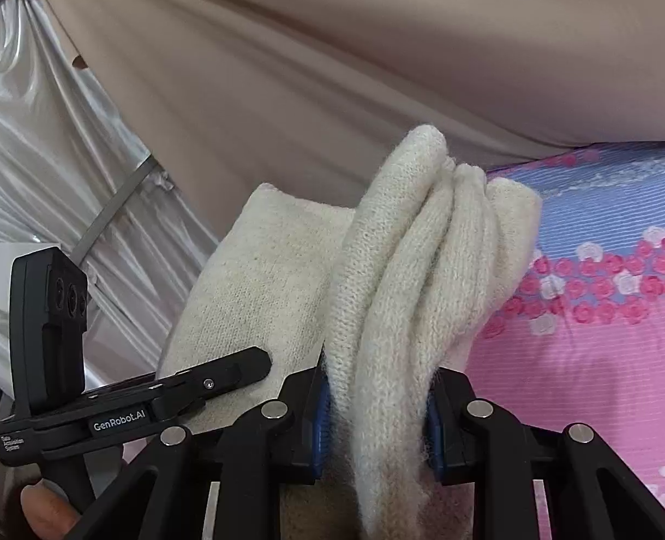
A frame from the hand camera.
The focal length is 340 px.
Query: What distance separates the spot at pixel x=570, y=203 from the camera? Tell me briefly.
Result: Close to 15.3 inches.
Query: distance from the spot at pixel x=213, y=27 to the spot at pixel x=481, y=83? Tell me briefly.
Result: Approximately 16.5 inches.
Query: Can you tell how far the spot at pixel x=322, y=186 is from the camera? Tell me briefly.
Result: Close to 26.4 inches.
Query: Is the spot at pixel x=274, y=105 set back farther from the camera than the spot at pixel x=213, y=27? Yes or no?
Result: Yes.
